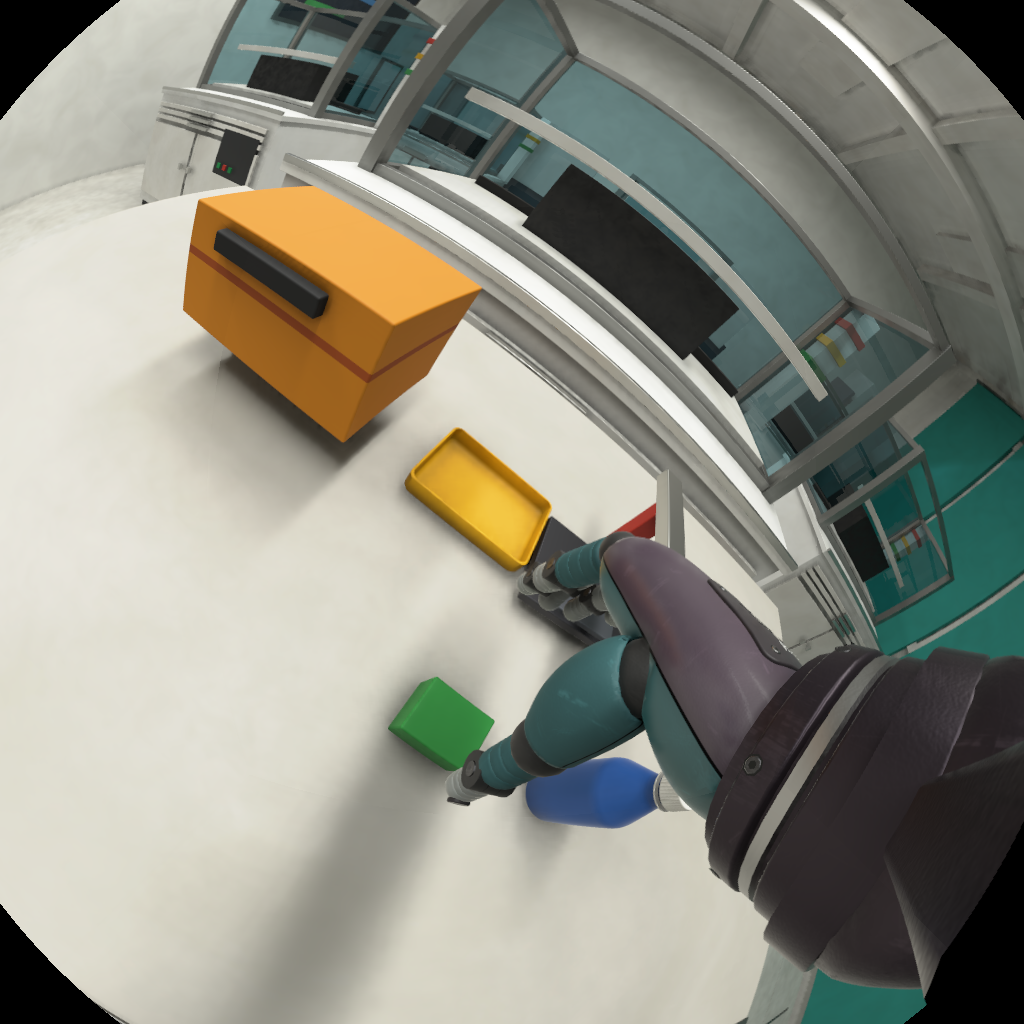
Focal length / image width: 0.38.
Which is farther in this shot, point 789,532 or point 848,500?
point 789,532

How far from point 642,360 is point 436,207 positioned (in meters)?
0.68

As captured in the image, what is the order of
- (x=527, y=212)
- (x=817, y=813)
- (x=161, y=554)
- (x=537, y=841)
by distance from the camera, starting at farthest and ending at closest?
1. (x=527, y=212)
2. (x=537, y=841)
3. (x=161, y=554)
4. (x=817, y=813)

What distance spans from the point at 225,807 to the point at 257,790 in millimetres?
29

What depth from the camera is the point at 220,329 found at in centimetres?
25.1

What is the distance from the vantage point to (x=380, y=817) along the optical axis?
0.21 meters

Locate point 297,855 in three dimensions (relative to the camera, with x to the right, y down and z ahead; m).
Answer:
(-0.146, 0.233, 0.161)

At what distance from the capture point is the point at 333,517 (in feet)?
1.05

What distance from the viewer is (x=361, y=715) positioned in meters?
0.25

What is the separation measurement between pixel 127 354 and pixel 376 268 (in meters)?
0.31

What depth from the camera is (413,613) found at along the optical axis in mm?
320

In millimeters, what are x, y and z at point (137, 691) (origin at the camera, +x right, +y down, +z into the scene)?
(-255, 122, 155)

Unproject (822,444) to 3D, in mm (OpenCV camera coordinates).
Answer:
(903, -196, 866)

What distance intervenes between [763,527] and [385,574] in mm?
866

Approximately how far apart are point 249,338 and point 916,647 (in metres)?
4.88

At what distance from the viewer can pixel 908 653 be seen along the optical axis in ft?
7.41

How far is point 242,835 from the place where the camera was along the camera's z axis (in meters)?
0.15

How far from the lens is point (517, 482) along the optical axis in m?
0.46

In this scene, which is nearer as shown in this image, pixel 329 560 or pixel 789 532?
pixel 329 560

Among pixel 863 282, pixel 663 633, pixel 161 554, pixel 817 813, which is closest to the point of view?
pixel 817 813

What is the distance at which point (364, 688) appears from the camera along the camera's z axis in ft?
0.86

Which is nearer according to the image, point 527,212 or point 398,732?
point 398,732

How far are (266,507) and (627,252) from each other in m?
1.10
